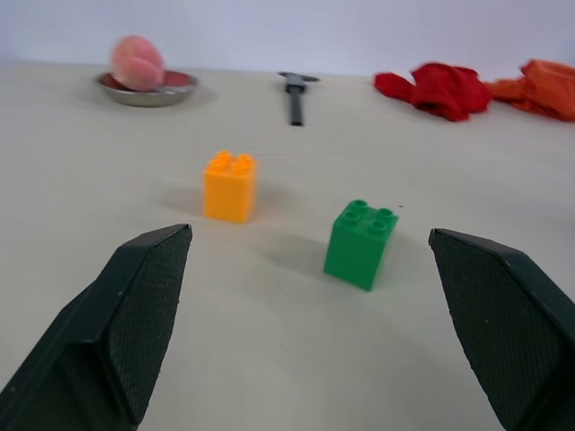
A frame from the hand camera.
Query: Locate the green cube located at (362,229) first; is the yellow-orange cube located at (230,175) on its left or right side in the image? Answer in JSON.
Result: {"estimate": "left"}
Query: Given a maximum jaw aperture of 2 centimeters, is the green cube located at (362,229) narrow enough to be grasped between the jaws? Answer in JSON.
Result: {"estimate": false}
